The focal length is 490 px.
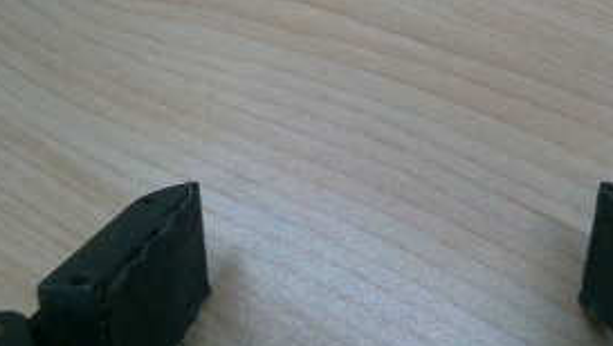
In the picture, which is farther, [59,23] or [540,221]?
[59,23]

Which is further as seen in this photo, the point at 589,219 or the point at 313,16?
the point at 313,16

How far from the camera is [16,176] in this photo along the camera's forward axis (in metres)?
0.135

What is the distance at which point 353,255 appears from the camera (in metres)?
0.115

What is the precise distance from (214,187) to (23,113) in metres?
0.060

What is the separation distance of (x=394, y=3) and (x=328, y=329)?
9.7cm

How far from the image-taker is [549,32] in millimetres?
136

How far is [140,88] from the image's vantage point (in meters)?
0.143

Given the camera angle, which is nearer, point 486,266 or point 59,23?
point 486,266

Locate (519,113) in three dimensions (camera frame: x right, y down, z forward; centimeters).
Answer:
(5.8, -1.6, 12.7)

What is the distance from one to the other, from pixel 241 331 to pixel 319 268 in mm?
22

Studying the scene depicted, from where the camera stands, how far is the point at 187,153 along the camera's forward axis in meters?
0.132

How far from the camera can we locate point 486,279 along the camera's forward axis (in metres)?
0.109

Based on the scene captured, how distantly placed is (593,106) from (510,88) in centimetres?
2.3

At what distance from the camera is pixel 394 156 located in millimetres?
126

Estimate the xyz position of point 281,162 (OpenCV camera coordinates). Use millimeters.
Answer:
(-6, -3, 128)

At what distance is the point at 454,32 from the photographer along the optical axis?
0.140 meters

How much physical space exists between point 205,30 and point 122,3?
1.19 inches

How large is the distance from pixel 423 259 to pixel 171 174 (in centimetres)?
6.8

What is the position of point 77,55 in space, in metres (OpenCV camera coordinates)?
(-0.067, -0.035, 0.151)

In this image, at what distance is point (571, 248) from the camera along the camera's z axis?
11.0 cm
